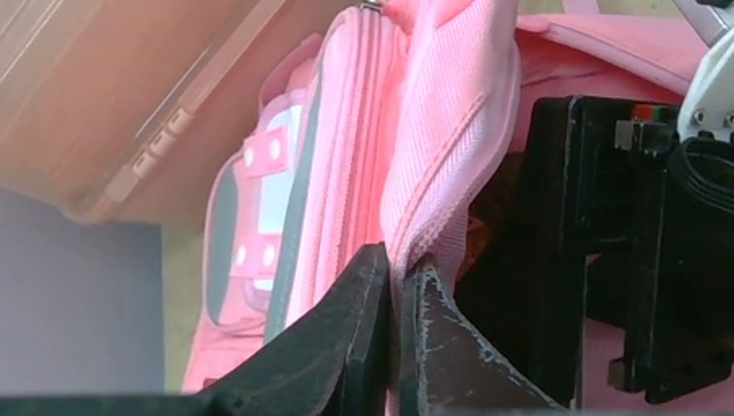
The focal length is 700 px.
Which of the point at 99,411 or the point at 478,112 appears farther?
the point at 478,112

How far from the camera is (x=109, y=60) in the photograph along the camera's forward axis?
439 millimetres

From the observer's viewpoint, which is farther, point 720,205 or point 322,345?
point 720,205

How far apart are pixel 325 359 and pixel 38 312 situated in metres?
0.53

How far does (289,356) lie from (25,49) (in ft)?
1.30

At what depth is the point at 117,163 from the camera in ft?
1.60

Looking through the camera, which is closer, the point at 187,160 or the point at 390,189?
the point at 390,189

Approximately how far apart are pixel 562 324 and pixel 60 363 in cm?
45.3

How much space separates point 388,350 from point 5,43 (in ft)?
1.35

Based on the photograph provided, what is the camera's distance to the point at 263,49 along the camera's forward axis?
47.8cm

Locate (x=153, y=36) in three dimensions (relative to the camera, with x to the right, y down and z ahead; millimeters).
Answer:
(-131, -107, 441)

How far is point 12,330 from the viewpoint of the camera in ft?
1.75

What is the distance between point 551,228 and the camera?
209 millimetres

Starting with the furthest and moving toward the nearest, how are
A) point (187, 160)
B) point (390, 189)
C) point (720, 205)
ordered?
point (187, 160)
point (720, 205)
point (390, 189)

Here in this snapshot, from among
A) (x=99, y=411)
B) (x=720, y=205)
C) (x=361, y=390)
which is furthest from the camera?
(x=720, y=205)

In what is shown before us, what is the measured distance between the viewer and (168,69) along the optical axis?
45.9cm

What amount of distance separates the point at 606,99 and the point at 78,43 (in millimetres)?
333

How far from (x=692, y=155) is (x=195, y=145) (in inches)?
14.83

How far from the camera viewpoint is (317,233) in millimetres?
169

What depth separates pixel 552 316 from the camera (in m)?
0.21

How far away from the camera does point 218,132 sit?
510 millimetres

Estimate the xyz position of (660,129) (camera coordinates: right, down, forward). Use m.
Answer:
(0.090, -0.024, 0.206)

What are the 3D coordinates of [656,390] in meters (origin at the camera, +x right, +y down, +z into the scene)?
(0.089, 0.056, 0.211)
